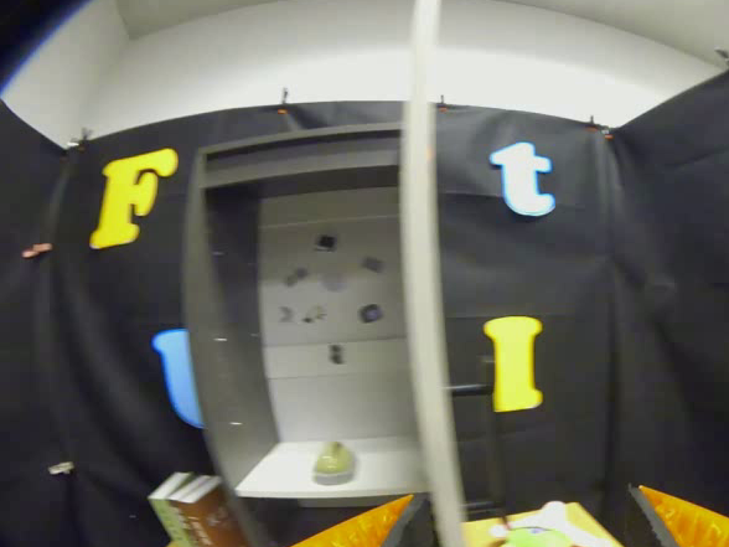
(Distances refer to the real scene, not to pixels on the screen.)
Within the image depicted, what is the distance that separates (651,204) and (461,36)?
104.1 cm

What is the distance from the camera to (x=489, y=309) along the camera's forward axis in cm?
111.7

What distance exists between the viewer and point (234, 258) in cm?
78.6

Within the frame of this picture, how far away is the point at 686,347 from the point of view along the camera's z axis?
79.0 centimetres

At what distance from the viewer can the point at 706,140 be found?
70.7cm

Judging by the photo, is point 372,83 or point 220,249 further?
point 372,83

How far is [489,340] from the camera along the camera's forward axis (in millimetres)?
1106

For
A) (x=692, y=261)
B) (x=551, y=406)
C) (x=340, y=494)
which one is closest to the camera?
(x=340, y=494)

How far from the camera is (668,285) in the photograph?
0.885 m

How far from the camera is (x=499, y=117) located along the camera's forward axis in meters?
1.218

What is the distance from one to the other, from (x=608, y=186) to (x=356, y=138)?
3.326ft

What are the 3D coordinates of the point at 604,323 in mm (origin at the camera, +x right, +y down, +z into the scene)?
(753, 172, 1116)

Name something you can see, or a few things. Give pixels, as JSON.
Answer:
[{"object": "cabinet door", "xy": [427, 300]}]

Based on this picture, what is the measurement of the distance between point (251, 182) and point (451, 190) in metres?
0.671

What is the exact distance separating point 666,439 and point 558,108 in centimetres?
135.4

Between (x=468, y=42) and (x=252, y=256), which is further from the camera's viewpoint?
(x=468, y=42)

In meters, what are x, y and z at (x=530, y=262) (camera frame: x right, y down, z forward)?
(0.487, -0.045, 1.139)

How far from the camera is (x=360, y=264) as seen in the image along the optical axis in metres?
0.879
